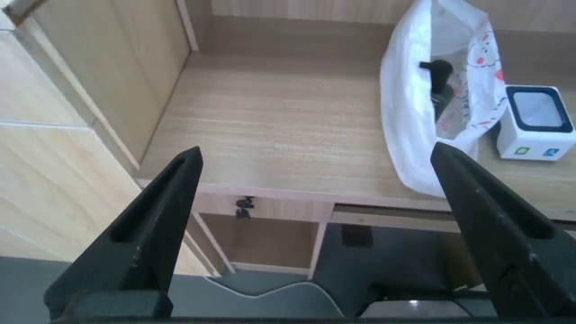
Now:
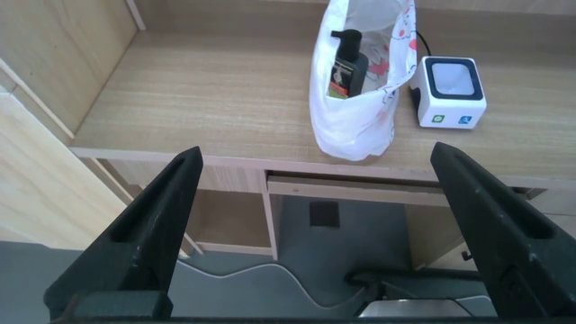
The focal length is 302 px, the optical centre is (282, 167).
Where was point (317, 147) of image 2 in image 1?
[397, 180]
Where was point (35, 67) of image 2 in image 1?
[112, 100]
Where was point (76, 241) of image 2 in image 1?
hidden
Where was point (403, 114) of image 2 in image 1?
[483, 145]
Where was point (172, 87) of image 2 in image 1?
[235, 113]
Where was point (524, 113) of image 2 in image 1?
out of view
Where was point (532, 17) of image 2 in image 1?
out of view
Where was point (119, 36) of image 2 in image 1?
[176, 58]
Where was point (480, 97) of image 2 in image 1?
[569, 129]
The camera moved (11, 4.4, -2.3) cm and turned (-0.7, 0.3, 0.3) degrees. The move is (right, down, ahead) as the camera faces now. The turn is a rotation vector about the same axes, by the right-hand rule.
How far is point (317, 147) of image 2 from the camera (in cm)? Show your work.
Match in image 1: (397, 180)
Lens distortion: small
Corrected for the turn = (397, 180) rotated by (0.7, -0.3, -0.3) degrees = (395, 176)
Disparity in x = 395 - 317 = 78 px
Pixels from centre = 395 - 282 = 113 px
Depth = (focal length * move right - pixels from centre * move ahead) / disparity = (302 * 11 - 113 * (-2.3)) / 78 = (3322 - (-259.9)) / 78 = 3581.9 / 78 = 45.9 cm
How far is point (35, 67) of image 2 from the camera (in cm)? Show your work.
Match in image 1: (112, 100)
Lens distortion: small
Corrected for the turn = (112, 100) rotated by (0.7, -0.3, -0.3) degrees = (109, 97)
Disparity in x = 109 - 35 = 74 px
Pixels from centre = 109 - 282 = -173 px
Depth = (focal length * move right - pixels from centre * move ahead) / disparity = (302 * 11 - (-173) * (-2.3)) / 74 = (3322 - 397.9) / 74 = 2924.1 / 74 = 39.5 cm
